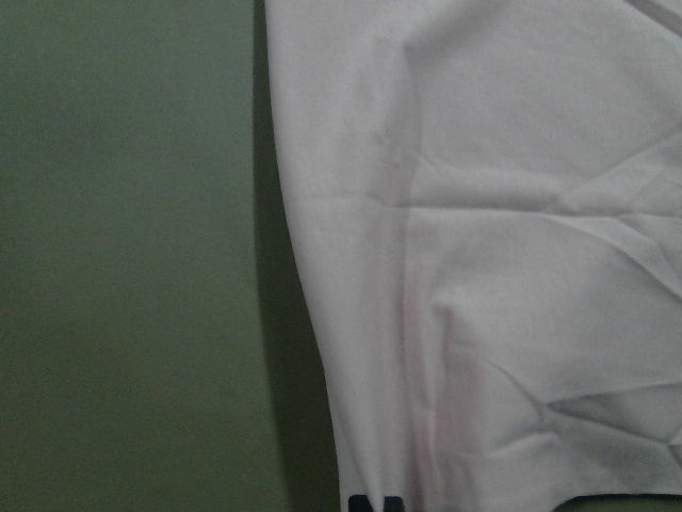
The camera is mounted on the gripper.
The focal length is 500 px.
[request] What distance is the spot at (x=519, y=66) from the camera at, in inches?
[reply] approximately 8.0 inches
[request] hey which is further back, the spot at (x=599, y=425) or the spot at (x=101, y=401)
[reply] the spot at (x=599, y=425)
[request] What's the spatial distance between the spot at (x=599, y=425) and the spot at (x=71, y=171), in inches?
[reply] approximately 8.1 inches
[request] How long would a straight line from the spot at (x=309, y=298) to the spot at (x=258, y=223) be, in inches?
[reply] approximately 1.4 inches
